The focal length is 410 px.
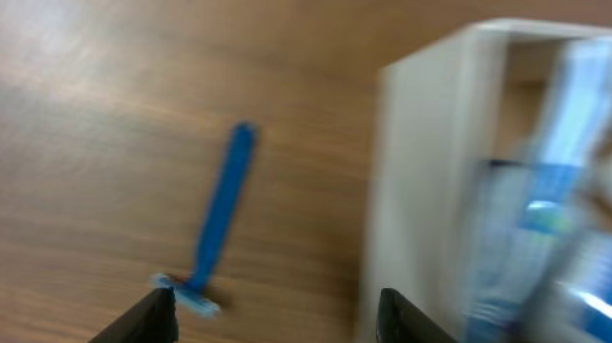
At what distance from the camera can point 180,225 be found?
0.25 meters

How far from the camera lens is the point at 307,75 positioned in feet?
0.81

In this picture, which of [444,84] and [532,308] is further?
[532,308]

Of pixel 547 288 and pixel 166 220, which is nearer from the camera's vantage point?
pixel 547 288

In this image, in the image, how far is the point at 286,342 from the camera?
0.26m

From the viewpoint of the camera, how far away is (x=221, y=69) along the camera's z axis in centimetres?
24.2

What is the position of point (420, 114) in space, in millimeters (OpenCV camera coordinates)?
(55, -28, 201)

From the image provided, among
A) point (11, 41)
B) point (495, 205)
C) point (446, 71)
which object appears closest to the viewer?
point (446, 71)

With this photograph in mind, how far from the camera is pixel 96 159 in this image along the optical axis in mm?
237

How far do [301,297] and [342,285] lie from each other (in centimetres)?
2.8

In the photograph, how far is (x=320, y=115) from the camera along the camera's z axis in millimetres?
252

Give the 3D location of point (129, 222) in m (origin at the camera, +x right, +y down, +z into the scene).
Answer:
(-0.109, 0.031, 0.243)

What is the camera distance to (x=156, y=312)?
8.1 cm

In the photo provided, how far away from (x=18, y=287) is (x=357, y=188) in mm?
219

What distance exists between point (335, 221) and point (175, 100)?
4.87 inches

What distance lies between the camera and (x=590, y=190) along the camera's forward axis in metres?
0.27

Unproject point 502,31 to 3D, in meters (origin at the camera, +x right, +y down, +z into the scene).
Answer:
(0.073, -0.052, 0.155)

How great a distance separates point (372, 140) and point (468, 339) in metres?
0.12

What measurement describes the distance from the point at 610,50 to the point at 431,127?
0.07m

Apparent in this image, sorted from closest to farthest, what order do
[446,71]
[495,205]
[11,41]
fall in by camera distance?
[446,71] < [495,205] < [11,41]

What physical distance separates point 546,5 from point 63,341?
37.1cm

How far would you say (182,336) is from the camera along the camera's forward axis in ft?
0.83

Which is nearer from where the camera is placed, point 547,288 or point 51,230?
point 547,288
